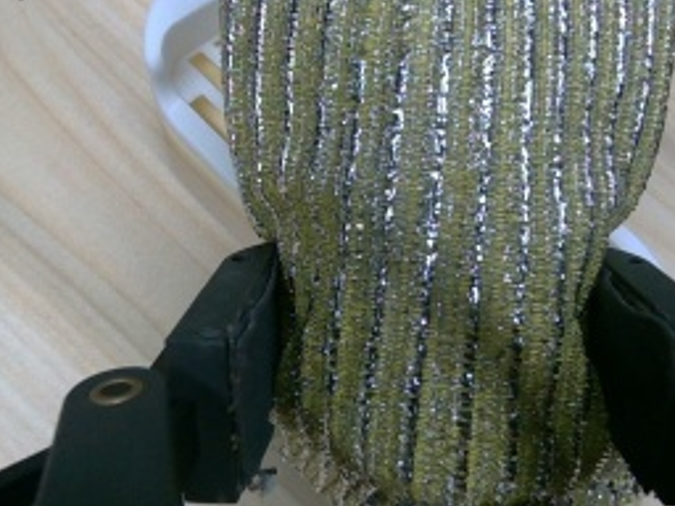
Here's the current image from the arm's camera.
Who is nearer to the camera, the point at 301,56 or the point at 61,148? point at 301,56
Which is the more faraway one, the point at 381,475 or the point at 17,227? point at 17,227
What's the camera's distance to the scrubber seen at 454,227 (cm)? 7.5
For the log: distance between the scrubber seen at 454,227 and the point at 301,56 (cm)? 3.2
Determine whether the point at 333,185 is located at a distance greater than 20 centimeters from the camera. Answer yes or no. no
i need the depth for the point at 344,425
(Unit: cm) 8.4
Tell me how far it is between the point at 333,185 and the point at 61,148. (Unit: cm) 11.9
